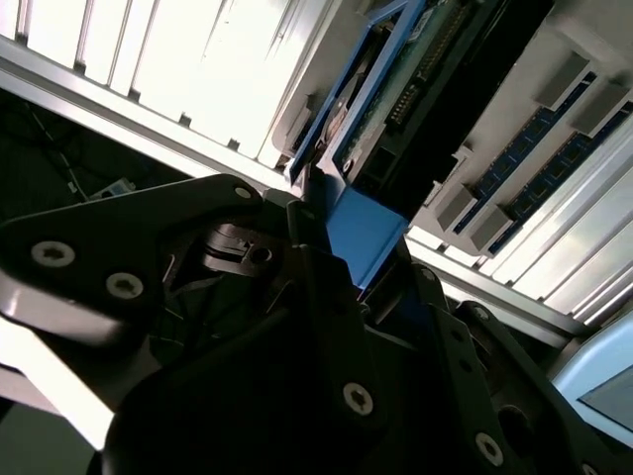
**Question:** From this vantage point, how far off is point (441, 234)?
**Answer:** 33.3 cm

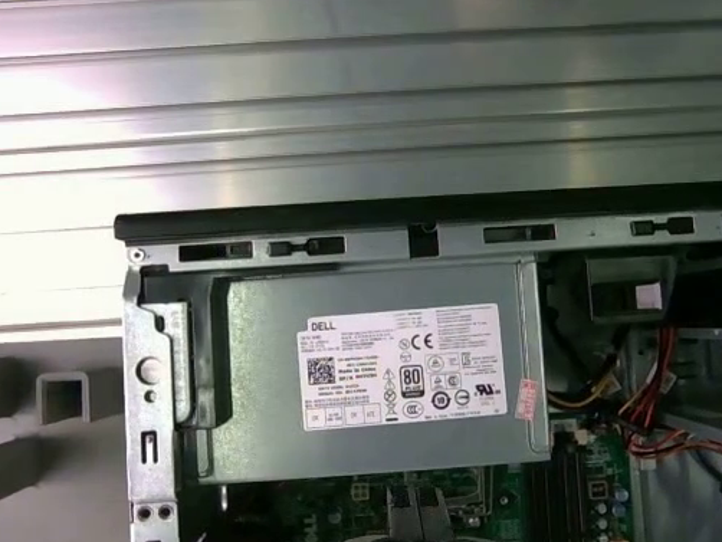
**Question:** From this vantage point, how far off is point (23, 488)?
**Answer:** 35.1 cm

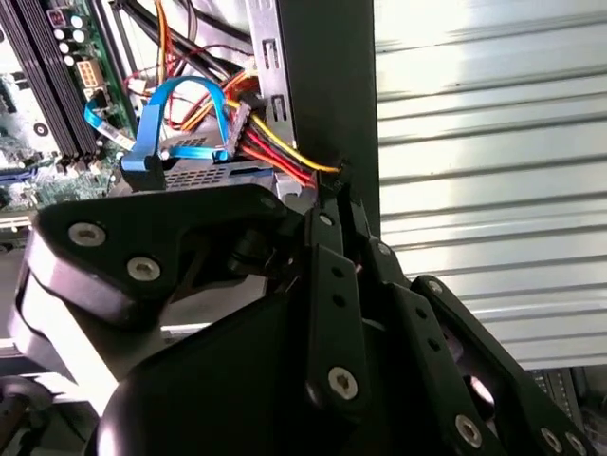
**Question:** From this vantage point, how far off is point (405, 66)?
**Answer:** 31.1 cm

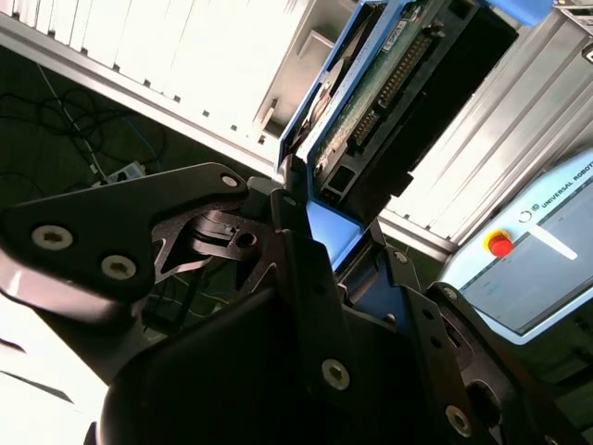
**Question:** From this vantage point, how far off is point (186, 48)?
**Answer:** 43.7 cm

